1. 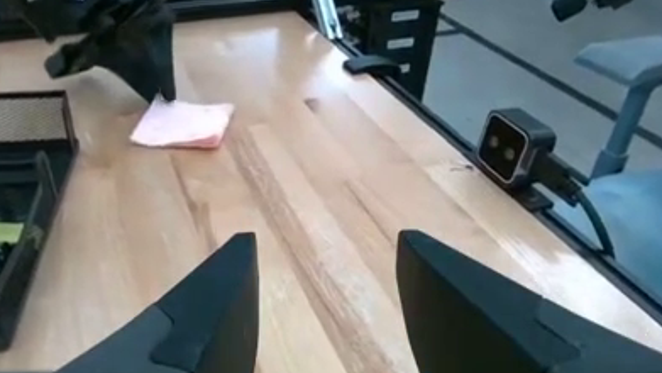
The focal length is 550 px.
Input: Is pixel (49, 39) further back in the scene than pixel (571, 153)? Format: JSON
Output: {"result": false}
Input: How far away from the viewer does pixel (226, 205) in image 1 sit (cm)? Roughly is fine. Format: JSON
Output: {"result_cm": 39}
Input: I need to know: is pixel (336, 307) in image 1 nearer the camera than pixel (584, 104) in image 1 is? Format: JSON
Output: {"result": true}
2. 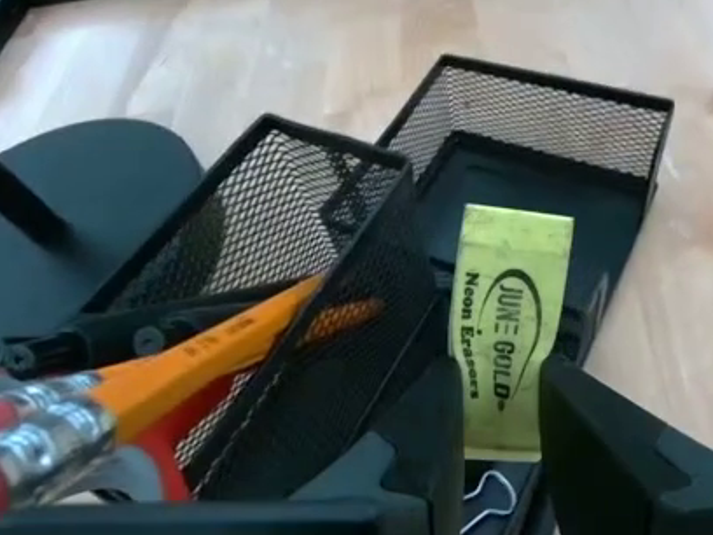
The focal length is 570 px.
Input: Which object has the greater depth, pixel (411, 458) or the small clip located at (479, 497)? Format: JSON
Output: {"result": "small clip located at (479, 497)"}
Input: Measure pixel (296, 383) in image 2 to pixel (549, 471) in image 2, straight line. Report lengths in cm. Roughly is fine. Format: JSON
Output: {"result_cm": 7}
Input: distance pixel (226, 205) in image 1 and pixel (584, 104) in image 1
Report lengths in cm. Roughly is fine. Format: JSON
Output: {"result_cm": 233}
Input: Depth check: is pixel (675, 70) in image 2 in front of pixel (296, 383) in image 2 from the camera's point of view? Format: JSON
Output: {"result": false}
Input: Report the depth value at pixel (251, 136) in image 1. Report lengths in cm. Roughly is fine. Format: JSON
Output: {"result_cm": 47}
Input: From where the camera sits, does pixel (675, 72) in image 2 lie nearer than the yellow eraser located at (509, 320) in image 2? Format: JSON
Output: {"result": false}
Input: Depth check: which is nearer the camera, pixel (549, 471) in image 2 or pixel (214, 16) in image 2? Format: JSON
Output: {"result": "pixel (549, 471) in image 2"}
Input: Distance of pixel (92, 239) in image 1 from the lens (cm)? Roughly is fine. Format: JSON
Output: {"result_cm": 35}
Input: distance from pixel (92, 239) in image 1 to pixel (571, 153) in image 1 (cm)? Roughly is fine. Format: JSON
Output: {"result_cm": 200}
